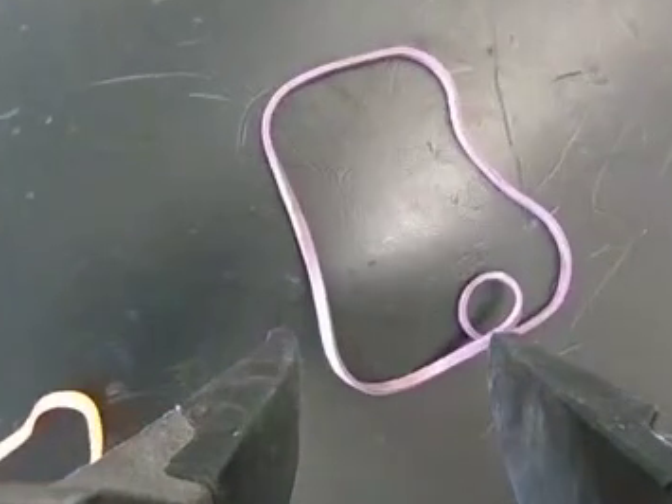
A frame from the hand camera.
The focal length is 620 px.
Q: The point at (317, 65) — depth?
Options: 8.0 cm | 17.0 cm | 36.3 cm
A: 17.0 cm
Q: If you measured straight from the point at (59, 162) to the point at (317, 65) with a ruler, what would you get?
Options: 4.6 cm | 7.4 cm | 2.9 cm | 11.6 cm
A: 7.4 cm
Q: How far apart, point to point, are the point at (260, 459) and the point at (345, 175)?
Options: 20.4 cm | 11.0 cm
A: 11.0 cm
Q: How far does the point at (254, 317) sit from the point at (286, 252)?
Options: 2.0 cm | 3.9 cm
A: 2.0 cm
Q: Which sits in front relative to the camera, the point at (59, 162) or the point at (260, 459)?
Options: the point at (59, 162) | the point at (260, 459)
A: the point at (260, 459)
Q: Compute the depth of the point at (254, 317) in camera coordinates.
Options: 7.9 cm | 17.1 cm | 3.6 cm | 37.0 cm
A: 17.1 cm
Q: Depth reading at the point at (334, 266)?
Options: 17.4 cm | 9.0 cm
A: 17.4 cm
